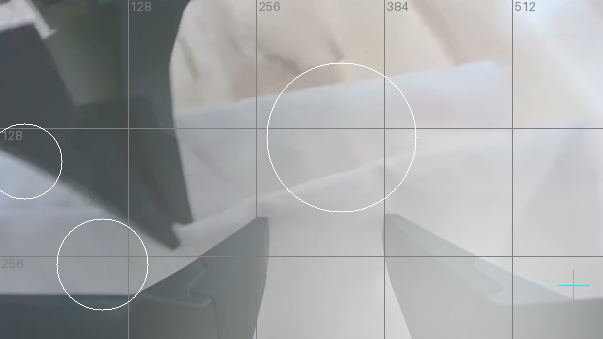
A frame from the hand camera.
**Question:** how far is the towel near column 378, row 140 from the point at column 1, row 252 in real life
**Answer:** 167 mm

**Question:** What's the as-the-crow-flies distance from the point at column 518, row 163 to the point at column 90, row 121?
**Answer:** 140 mm

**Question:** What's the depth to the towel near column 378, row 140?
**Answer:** 133 mm

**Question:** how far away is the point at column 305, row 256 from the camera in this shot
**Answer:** 118 mm

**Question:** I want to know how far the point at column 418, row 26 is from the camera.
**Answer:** 164 mm

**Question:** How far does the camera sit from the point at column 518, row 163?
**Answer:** 121 mm

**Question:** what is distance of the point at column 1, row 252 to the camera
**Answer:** 137 mm

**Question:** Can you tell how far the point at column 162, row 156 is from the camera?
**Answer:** 93 mm

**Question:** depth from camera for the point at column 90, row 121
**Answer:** 79 mm

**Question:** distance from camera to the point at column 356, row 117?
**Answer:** 137 mm

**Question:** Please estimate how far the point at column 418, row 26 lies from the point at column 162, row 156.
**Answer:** 140 mm

